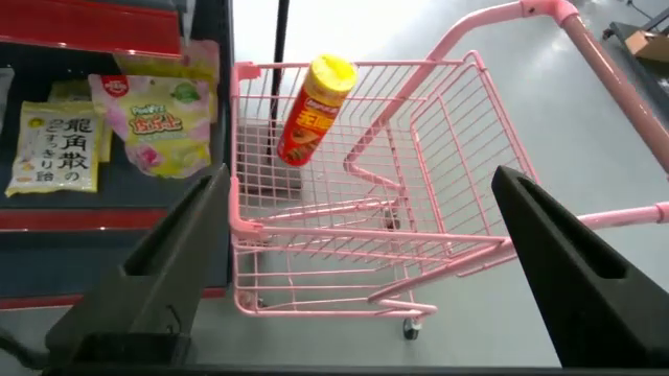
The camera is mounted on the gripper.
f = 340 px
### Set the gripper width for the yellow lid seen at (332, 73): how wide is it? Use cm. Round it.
7 centimetres

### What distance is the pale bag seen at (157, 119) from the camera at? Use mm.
558 millimetres

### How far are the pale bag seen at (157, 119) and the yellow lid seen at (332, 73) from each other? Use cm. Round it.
30 centimetres

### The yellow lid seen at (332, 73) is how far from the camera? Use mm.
477 millimetres

